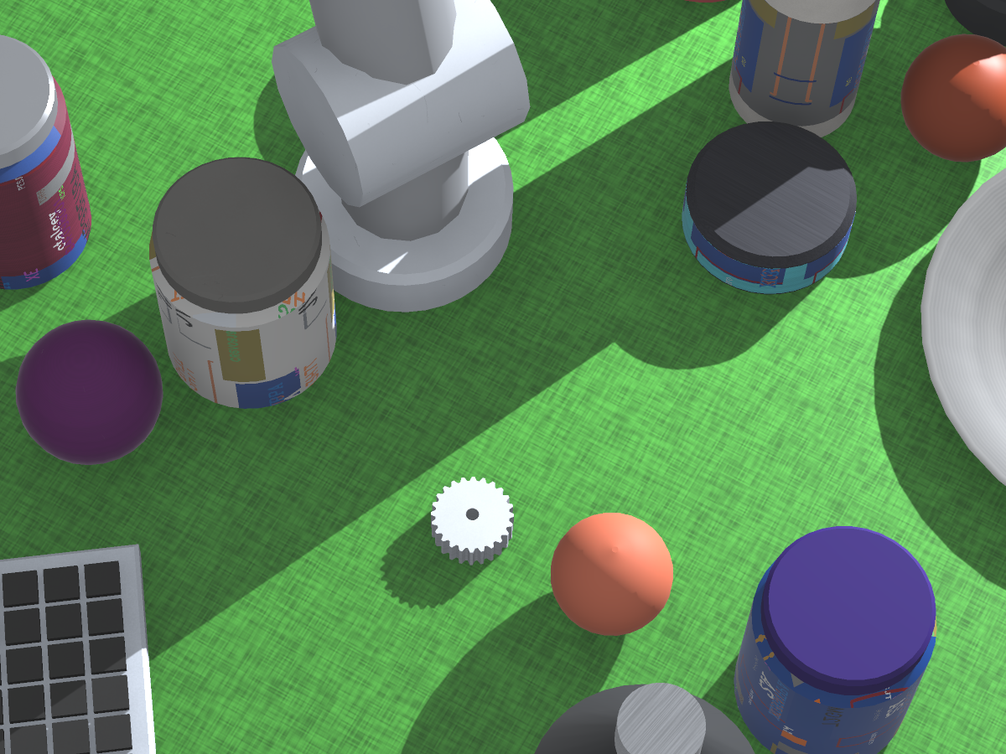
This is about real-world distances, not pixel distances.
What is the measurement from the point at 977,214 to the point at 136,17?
449mm

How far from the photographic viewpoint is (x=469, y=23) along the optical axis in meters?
1.20

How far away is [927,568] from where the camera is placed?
125.9 cm

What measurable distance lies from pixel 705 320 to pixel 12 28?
397 millimetres

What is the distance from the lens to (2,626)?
1223mm

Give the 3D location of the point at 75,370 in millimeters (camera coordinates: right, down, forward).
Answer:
(-197, -3, 1223)

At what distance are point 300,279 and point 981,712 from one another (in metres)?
0.37

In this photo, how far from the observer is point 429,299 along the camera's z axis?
4.283 feet

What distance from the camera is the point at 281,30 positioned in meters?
1.39

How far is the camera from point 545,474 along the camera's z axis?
1278mm

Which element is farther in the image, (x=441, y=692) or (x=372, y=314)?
(x=372, y=314)

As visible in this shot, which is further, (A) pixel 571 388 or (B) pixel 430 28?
(A) pixel 571 388

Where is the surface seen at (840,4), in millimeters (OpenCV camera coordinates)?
(161, -177, 1261)

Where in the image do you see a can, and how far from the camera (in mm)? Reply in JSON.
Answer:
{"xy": [769, 207], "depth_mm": 1308}

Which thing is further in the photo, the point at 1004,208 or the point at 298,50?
the point at 1004,208

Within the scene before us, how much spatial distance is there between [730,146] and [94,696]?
1.361 feet

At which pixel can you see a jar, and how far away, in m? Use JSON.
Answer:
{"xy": [835, 643], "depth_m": 1.126}

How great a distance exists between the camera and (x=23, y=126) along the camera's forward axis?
3.990 feet

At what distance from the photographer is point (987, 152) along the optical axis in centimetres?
133.1
